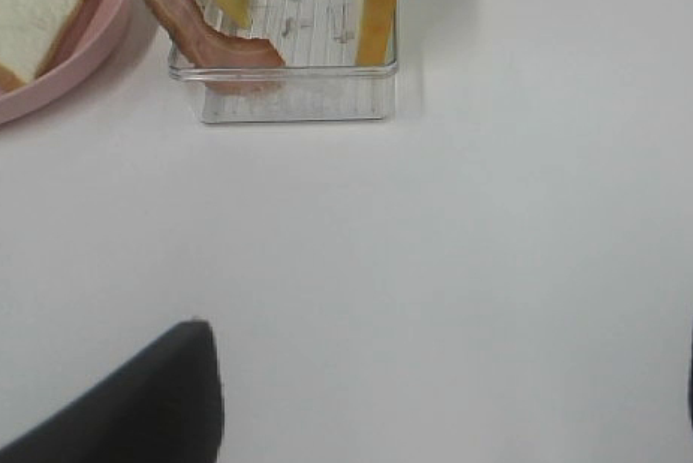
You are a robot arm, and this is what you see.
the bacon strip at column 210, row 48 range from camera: 17.6 inches.
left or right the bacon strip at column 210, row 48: Left.
